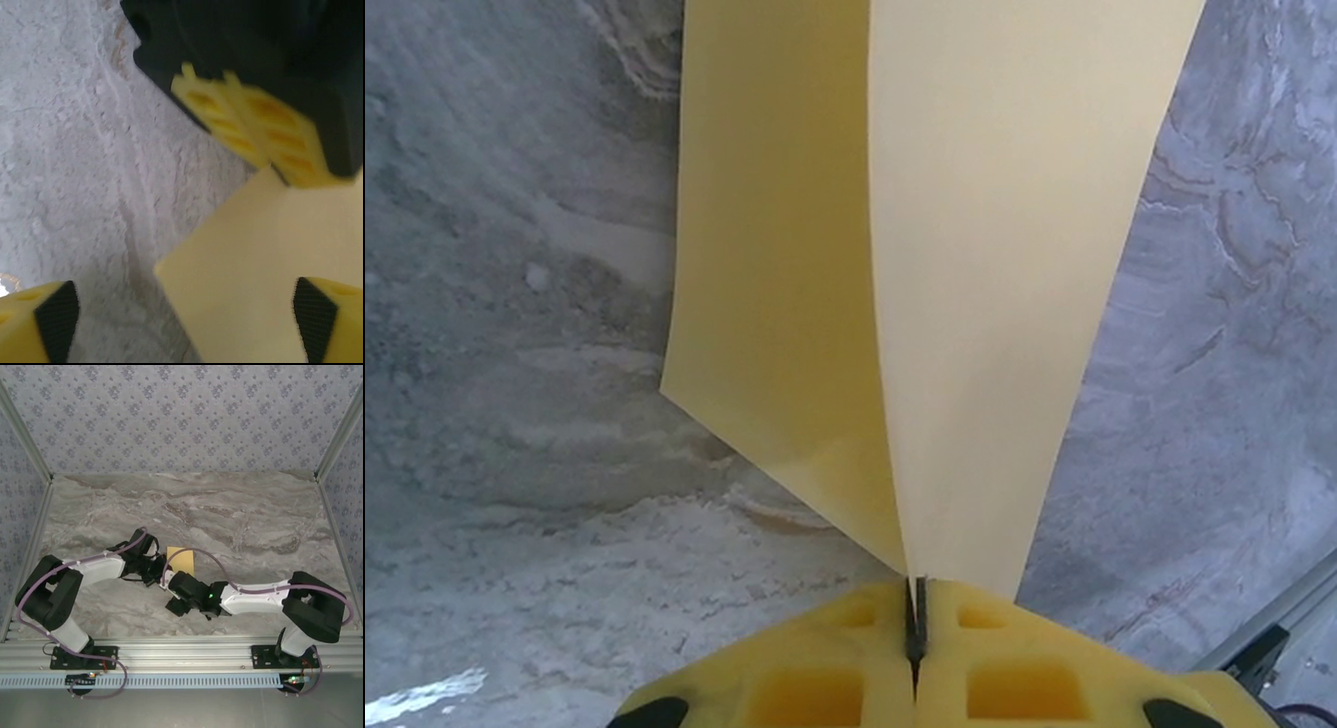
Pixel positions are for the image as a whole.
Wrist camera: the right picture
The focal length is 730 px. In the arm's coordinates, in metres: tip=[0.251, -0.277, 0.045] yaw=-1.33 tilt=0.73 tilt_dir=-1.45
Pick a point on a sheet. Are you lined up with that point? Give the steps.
Sheet: at (987, 240)
Going straight down, the gripper lands at: (770, 490)
Offset right in the picture ≈ 0.031 m
Offset up in the picture ≈ 0.039 m
Picture right, in the arm's axes = (cos(yaw), sin(yaw)) = (cos(-1.33), sin(-1.33)) = (0.238, -0.971)
Picture up, in the arm's axes = (-sin(yaw), cos(yaw)) = (0.971, 0.238)
Move = offset right × picture right + offset up × picture up = 0.031 × (0.238, -0.971) + 0.039 × (0.971, 0.238) = (0.045, -0.021) m
Goal = tip + move = (0.251, -0.277) + (0.045, -0.021) = (0.296, -0.298) m
Length of the move = √(0.045² + (-0.021)²) = 0.050 m
Lined up (within 0.02 m)? 0.050 ≥ 0.02, so no
